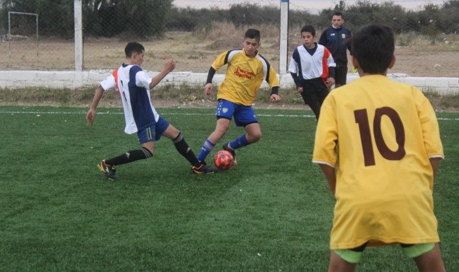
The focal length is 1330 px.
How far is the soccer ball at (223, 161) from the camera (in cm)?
1523.8
